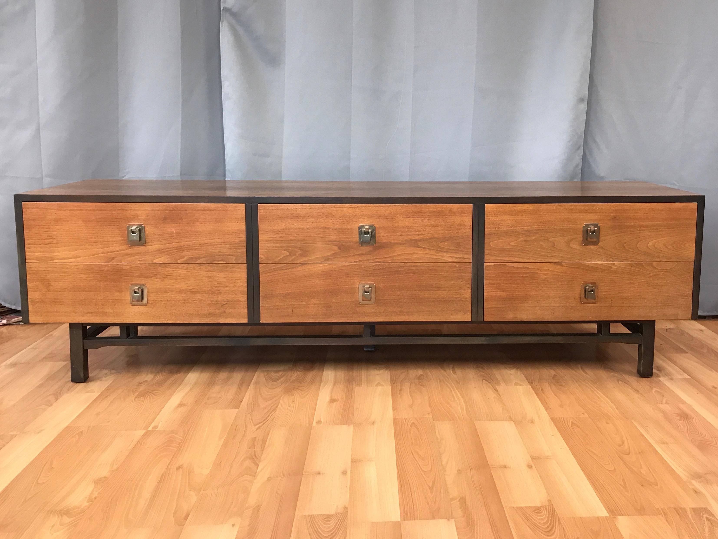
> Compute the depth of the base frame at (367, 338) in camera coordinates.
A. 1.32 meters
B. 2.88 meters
B.
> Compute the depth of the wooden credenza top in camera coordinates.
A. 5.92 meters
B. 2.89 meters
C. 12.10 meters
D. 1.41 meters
B.
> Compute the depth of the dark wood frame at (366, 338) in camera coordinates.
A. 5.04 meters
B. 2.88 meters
B.
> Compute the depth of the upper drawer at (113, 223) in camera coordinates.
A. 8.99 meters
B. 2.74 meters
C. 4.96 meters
B.
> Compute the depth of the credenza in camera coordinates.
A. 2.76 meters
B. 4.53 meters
A.
